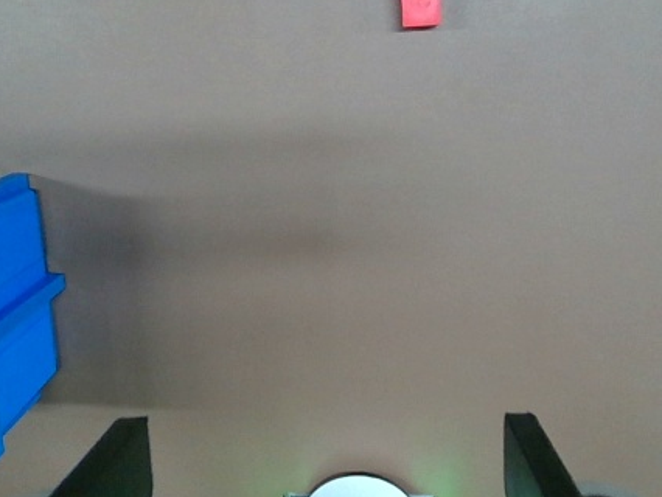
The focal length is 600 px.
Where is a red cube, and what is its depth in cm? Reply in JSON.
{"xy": [421, 6], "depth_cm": 55.6}
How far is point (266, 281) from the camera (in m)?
0.67
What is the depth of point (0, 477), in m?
0.77
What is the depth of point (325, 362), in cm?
69.3
